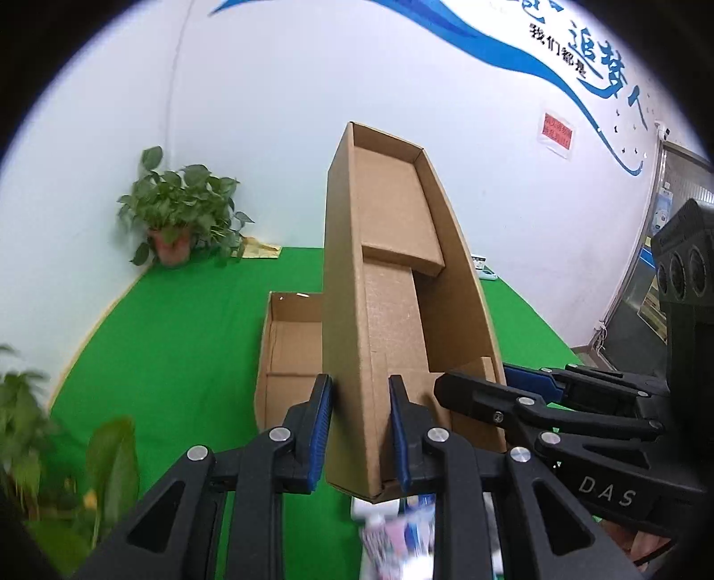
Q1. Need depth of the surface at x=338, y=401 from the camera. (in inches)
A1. 4.4 inches.

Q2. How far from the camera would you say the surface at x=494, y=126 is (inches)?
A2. 31.1 inches.

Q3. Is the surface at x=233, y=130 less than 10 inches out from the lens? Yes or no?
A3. No.

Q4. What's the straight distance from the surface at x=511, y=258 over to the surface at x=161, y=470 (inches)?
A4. 56.2 inches.

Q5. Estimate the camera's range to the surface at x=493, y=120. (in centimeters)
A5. 77.9 centimeters.

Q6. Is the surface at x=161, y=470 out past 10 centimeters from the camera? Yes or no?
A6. Yes.

